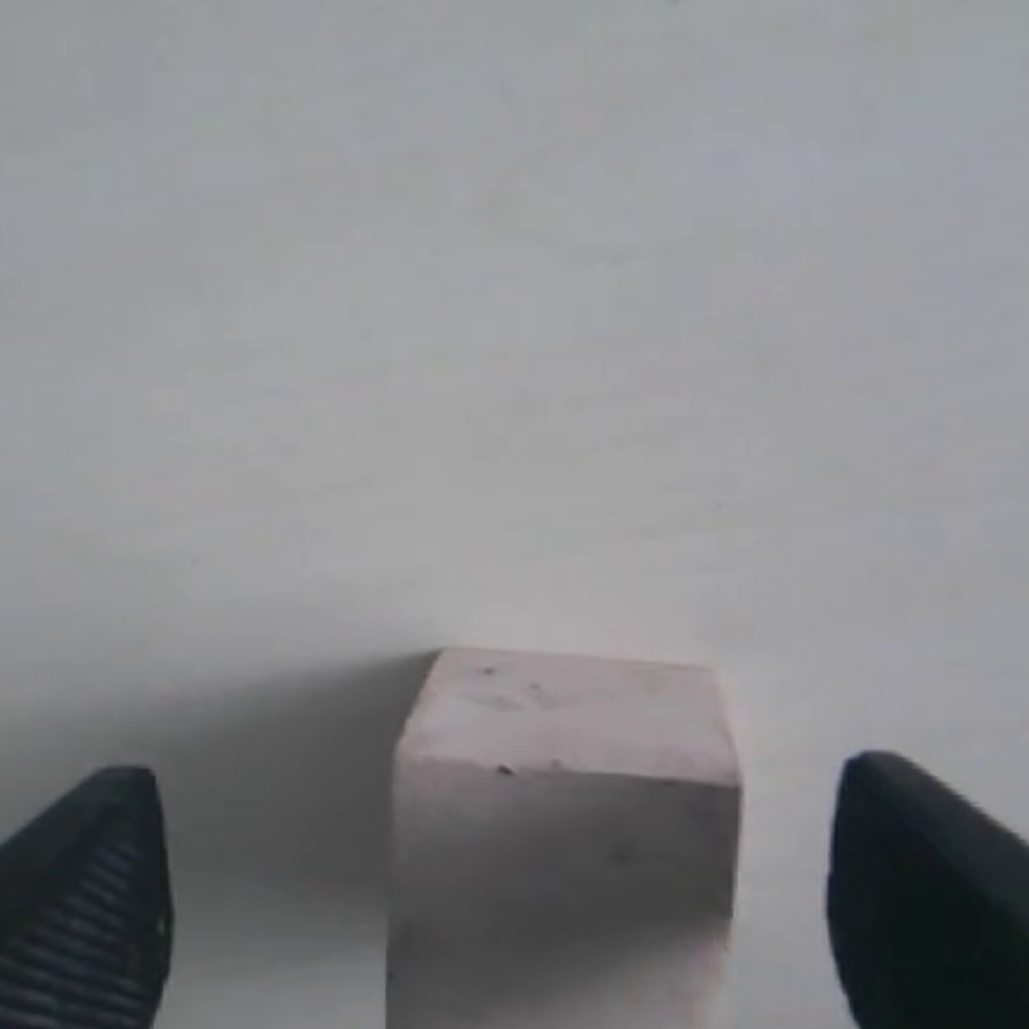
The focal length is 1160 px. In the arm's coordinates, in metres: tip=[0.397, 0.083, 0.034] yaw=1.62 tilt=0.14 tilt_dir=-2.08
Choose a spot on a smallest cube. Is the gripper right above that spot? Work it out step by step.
Smallest cube: at (561, 864)
Spot straight below the gripper: (511, 779)
Error right in the picture ~ 0.007 m
Error up in the picture ~ -0.009 m
Picture right, in the arm's axes = (cos(yaw), sin(yaw)) = (cos(1.62), sin(1.62)) = (-0.049, 0.999)
Picture up, in the arm's axes = (-sin(yaw), cos(yaw)) = (-0.999, -0.049)
Move = error right * picture right + error up * picture up = 0.007 * (-0.049, 0.999) + (-0.009) * (-0.999, -0.049) = (0.009, 0.007) m
Goal = tip + move = (0.397, 0.083) + (0.009, 0.007) = (0.406, 0.090) m
Length of the move = sqrt(0.009**2 + 0.007**2) = 0.011 m
Lined up (within 0.02 m)? 0.011 < 0.02, so yes
